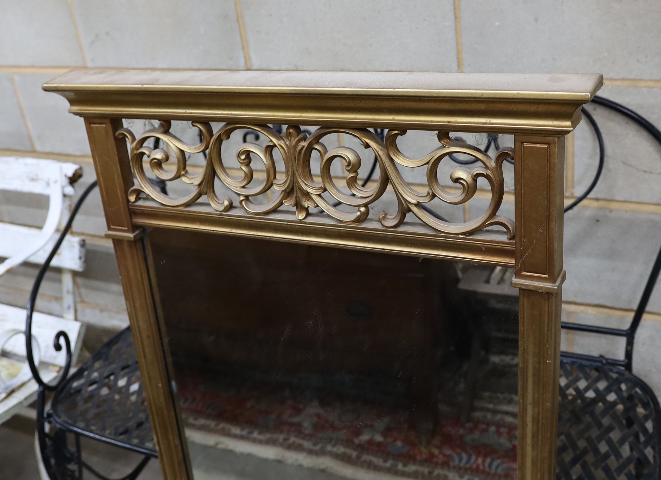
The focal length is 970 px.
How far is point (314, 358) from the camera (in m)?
1.400
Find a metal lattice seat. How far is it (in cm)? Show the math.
Pixel: (108, 398)
Opposite edges: (100, 349), (115, 444)
Span in pixels = sqrt((115 - 100)^2 + (444 - 349)^2) = 96 px
Physical span ≈ 18.5 cm
Depth = focal length * physical span / span in pixels = 970 * 18.5 / 96 = 186.9 cm
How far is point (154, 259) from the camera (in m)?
1.484
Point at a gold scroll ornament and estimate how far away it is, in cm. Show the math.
Pixel: (309, 186)
Opposite edges: (133, 160), (503, 190)
Span in pixels = sqrt((503 - 133)^2 + (190 - 160)^2) = 371 px
Physical span ≈ 48.9 cm
Depth = focal length * physical span / span in pixels = 970 * 48.9 / 371 = 127.9 cm
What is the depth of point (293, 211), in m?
1.324
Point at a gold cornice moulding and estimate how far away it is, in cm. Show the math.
Pixel: (336, 96)
Opposite edges: (47, 88), (586, 100)
Span in pixels = sqrt((586 - 47)^2 + (100 - 88)^2) = 539 px
Physical span ≈ 67.3 cm
Depth = focal length * physical span / span in pixels = 970 * 67.3 / 539 = 121.1 cm
